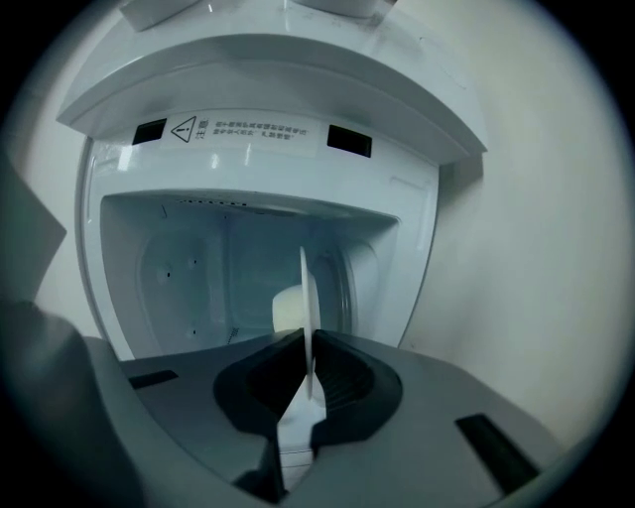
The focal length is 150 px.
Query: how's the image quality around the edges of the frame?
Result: the corners go dark and the view is curved, like it's from a fisheye lens.
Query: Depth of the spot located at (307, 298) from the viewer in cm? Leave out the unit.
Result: 10.9
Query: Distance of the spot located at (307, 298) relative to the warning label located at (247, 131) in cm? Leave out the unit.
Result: 10.6
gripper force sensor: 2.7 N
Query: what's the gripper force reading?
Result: 2.7 N
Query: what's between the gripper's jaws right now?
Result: a thin white object, seen edge-on
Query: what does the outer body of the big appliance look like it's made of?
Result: it looks like smooth, glossy white plastic or painted metal.
